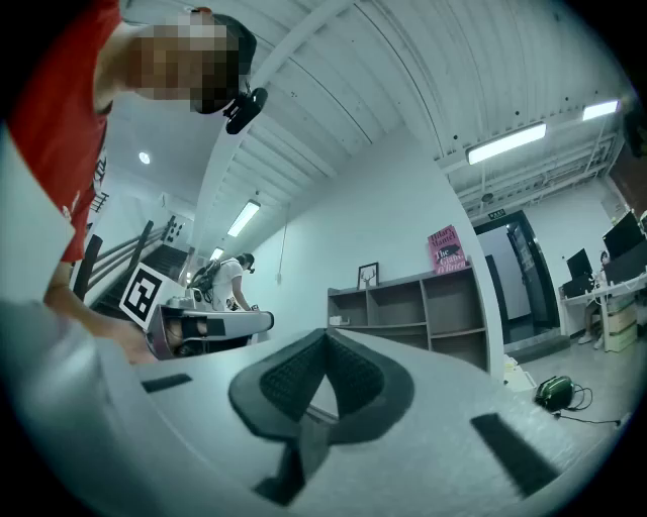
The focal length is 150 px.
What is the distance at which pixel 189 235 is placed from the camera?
10.255 feet

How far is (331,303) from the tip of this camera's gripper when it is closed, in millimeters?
972

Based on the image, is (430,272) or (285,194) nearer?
(430,272)

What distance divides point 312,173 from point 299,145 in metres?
0.476

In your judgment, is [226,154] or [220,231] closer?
[226,154]

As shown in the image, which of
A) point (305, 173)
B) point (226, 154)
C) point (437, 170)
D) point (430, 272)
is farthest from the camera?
point (305, 173)

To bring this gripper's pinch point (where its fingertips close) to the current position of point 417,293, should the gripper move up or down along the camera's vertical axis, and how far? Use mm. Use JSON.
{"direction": "down", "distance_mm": 158}

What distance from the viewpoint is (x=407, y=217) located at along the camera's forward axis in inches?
37.43

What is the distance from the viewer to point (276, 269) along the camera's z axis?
200.5 cm

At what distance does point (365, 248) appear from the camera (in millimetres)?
1122

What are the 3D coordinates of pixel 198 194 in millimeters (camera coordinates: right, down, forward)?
(-2238, -1090, 2151)

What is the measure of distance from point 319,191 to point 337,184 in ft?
0.967

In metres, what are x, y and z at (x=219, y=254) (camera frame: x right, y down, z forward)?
(-2.689, -0.014, 3.475)

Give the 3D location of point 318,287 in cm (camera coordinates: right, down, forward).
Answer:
(-5.0, 28.3, 133.7)

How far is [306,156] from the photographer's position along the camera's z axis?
64.56 inches

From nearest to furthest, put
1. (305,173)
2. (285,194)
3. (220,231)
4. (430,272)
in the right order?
(430,272) → (305,173) → (285,194) → (220,231)

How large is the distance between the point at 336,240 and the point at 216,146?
1.695m

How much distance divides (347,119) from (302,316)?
206.1cm

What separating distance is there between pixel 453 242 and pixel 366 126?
60.26 inches

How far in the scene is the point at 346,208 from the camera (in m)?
1.418

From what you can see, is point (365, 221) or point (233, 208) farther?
point (233, 208)

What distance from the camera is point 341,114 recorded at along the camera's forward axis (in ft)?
4.068

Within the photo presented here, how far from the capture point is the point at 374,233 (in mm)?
1106

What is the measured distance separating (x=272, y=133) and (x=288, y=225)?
47.94 inches

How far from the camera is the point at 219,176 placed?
1.698 meters

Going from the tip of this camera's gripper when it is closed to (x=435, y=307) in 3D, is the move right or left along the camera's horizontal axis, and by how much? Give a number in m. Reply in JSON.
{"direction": "right", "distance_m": 0.581}

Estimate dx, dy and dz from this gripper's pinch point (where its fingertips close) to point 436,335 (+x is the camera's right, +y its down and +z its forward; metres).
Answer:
(0.496, 0.299, 0.428)
